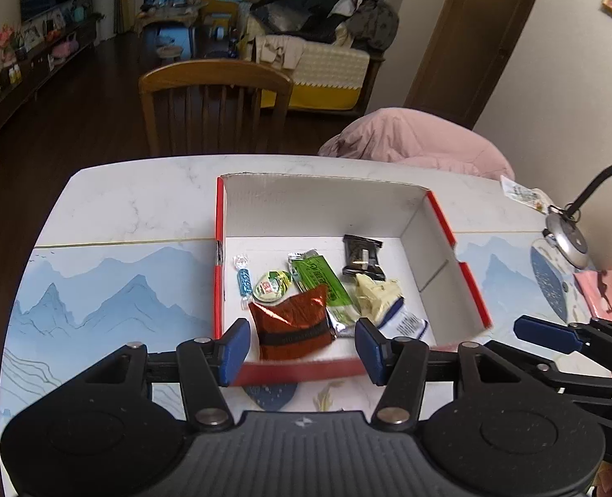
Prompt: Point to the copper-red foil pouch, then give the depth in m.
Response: x=291, y=323, 0.30m

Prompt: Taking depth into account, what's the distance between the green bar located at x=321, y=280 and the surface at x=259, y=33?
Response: 2.36m

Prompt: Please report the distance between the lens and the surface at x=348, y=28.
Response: 1.59m

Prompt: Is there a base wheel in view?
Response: No

